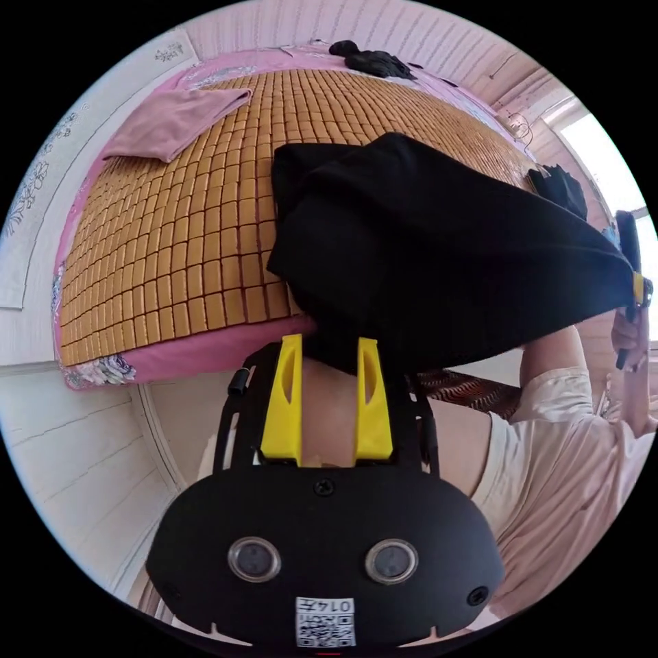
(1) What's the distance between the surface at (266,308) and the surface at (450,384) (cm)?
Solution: Around 50.9 centimeters.
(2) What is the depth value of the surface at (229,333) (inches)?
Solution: It's roughly 7.8 inches from the lens.
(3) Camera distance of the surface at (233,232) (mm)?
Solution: Estimated at 196 millimeters.
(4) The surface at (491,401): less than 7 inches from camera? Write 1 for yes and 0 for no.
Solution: 0
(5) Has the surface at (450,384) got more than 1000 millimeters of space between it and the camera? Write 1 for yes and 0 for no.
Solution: 0
